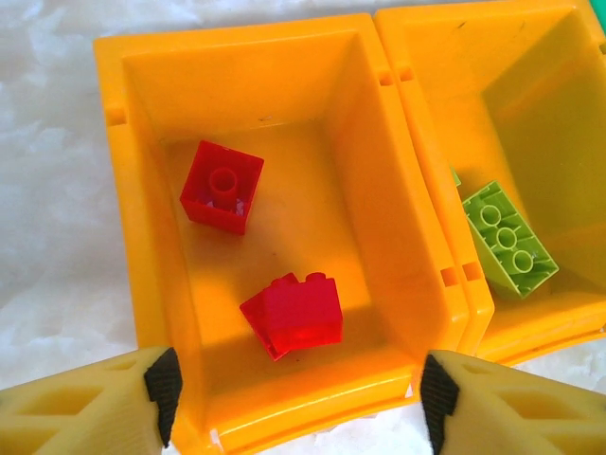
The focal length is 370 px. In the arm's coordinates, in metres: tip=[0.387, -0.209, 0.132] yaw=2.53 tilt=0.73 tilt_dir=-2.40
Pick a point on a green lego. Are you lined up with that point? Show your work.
Green lego: at (518, 264)
Where the gripper would land, going straight down: (262, 347)
Offset right in the image ≈ 0.150 m
Offset up in the image ≈ 0.046 m
Image right, in the arm's axes = (cos(yaw), sin(yaw)) = (cos(2.53), sin(2.53)) = (-0.819, 0.574)
Image up, in the arm's axes = (-sin(yaw), cos(yaw)) = (-0.574, -0.819)
Move = offset right * image right + offset up * image up = 0.150 * (-0.819, 0.574) + 0.046 * (-0.574, -0.819) = (-0.149, 0.048) m
Goal = tip + move = (0.387, -0.209) + (-0.149, 0.048) = (0.238, -0.161) m
Distance to move = sqrt((-0.149)^2 + 0.048^2) = 0.157 m
Lined up (within 0.02 m)? 0.157 >= 0.02, so no
